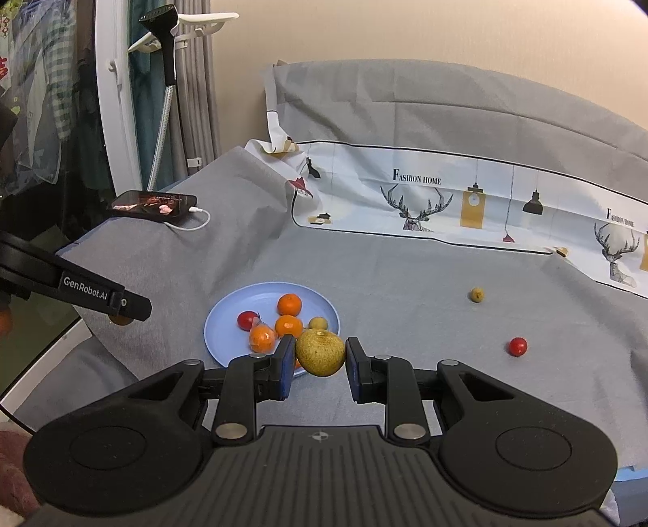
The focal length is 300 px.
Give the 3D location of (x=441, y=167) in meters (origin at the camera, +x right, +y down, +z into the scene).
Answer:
(0.298, -0.262, 0.691)

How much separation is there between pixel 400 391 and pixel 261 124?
1.138 meters

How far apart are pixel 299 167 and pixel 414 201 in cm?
30.8

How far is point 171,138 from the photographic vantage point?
0.885 metres

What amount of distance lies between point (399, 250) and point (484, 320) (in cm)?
25.2

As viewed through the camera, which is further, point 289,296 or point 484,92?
point 484,92

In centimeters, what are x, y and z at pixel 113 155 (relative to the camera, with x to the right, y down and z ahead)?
(-82.4, -46.0, 92.2)

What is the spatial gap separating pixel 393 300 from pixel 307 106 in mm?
569

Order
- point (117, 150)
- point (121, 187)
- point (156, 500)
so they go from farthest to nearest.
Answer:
point (121, 187), point (117, 150), point (156, 500)

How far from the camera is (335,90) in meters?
0.708

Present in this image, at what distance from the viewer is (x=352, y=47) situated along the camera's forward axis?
76.2 cm

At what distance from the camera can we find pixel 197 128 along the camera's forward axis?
0.957m

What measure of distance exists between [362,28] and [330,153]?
1.509ft

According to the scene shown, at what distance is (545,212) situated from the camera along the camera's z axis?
61.6 cm

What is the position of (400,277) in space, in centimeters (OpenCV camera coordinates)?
(15.0, 1.0, 57.3)

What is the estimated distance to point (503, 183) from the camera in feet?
2.106

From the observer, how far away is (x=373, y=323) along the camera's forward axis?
47.6cm

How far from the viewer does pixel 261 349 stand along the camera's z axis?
0.398 metres

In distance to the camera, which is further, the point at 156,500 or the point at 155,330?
the point at 155,330

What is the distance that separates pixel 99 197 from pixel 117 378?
6.447 ft

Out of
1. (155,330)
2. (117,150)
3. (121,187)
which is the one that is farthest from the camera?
(121,187)

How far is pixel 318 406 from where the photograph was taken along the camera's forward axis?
35.2cm
